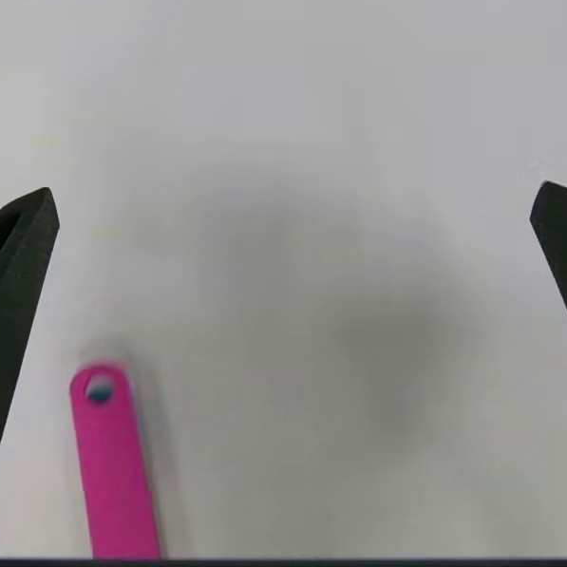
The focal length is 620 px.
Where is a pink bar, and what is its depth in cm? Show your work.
Location: (122, 527)
Edges: (81, 468), (143, 459)
Span in the image = sqrt((143 - 81)^2 + (468 - 459)^2) = 63 px
Real span ≈ 2.0 cm
Depth = focal length * real span / span in the image = 620 * 2.0 / 63 = 19.7 cm
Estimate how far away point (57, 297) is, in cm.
22.7
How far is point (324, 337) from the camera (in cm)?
23.1
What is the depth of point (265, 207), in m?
0.25
